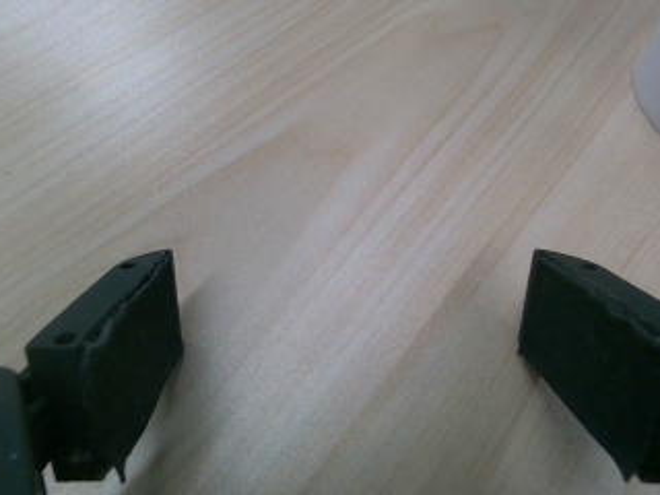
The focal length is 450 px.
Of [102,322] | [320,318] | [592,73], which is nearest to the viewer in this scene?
[102,322]

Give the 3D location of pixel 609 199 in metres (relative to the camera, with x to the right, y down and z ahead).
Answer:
(0.078, -0.014, 0.129)

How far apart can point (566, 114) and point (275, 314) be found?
110mm

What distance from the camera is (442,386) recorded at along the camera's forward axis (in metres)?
0.102

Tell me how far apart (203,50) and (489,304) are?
0.123m

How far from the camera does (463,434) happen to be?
3.82 inches

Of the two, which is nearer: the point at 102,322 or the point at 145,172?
the point at 102,322

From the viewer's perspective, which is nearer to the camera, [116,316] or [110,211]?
[116,316]

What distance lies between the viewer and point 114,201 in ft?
0.397

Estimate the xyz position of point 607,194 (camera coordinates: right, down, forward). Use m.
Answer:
(0.078, -0.015, 0.129)

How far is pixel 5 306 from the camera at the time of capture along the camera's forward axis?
0.345 feet

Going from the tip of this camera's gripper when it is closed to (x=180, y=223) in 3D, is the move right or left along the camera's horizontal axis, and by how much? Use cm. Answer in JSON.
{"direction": "left", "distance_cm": 4.4}

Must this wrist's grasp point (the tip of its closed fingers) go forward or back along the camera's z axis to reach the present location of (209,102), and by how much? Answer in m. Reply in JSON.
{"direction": "forward", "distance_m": 0.027}

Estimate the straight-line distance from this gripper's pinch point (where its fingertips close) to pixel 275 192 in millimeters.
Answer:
31

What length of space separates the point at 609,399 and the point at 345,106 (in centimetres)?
10.6

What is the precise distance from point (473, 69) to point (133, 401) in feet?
0.468

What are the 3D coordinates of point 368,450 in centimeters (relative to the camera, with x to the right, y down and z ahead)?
(0.8, 4.3, 9.4)

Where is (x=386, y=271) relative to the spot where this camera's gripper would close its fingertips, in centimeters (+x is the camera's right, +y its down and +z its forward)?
(1.1, -0.2, 0.1)

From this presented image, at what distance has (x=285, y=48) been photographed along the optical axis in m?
0.154

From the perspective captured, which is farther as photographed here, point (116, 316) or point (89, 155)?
point (89, 155)

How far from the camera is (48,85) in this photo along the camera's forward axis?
0.464 ft

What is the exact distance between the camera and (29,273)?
0.110 m

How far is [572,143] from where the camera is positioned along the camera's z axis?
0.138 meters

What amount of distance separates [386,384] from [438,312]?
2.2 cm

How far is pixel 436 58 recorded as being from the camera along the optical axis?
154 mm

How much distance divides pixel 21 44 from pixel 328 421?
16.3 centimetres

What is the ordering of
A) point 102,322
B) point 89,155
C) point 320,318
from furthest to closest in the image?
1. point 89,155
2. point 320,318
3. point 102,322
